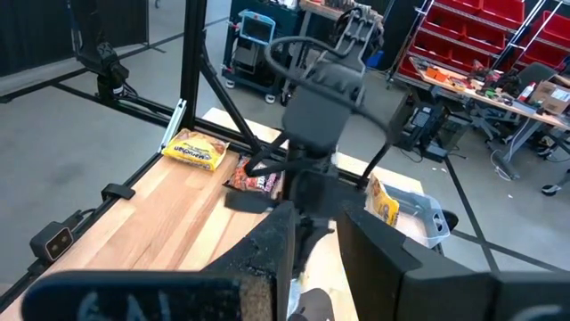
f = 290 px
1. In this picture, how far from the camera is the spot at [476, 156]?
332.5 cm
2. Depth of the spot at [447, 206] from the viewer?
239.3 cm
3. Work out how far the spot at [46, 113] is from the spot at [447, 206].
309.3 cm
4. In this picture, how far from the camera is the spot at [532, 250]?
224.3 cm
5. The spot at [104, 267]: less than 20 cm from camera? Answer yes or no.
no
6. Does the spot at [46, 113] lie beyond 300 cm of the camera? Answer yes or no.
no
